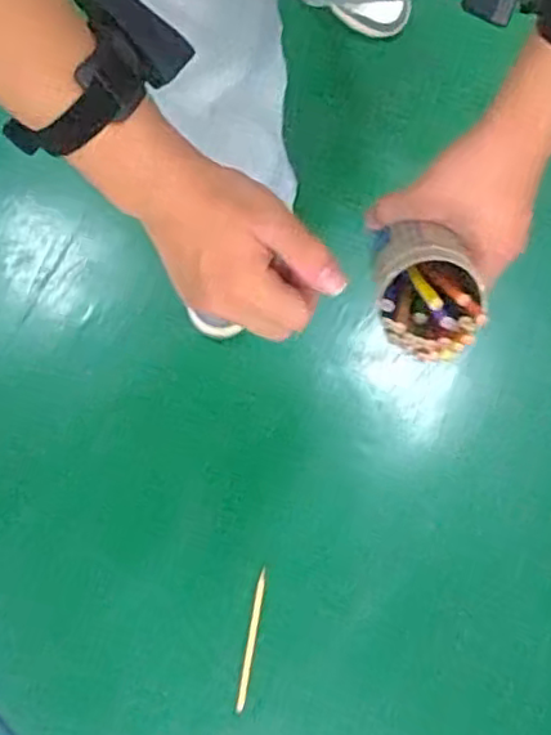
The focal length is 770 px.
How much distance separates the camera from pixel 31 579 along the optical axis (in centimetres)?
103.7

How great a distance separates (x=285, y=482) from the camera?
104.2cm

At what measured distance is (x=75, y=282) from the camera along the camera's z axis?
3.632 ft

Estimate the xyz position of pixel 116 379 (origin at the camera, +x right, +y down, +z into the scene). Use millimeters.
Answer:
(-223, 15, 1085)

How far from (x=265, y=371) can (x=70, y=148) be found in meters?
0.70

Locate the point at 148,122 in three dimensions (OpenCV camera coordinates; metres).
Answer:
(-0.069, -0.134, 0.413)

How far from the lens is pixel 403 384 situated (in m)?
1.08

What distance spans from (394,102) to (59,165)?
0.53 meters

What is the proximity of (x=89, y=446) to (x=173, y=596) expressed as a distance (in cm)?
23.1

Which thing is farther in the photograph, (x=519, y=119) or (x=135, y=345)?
(x=135, y=345)

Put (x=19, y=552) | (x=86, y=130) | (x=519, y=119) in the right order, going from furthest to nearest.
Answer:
1. (x=19, y=552)
2. (x=519, y=119)
3. (x=86, y=130)

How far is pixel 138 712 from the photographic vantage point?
0.99 meters

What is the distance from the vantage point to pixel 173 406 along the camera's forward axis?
108.3 centimetres

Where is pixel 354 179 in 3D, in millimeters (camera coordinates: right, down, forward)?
(127, -302, 1217)

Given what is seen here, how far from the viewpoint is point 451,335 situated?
45.4 cm

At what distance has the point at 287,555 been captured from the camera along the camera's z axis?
1032 mm

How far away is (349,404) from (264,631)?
313 mm

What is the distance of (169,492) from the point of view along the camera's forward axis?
3.481 feet

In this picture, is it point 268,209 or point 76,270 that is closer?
point 268,209

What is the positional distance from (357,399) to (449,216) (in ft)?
1.96

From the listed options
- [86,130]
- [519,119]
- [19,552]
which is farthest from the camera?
[19,552]

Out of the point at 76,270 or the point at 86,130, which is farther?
the point at 76,270

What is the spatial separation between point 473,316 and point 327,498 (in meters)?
0.63
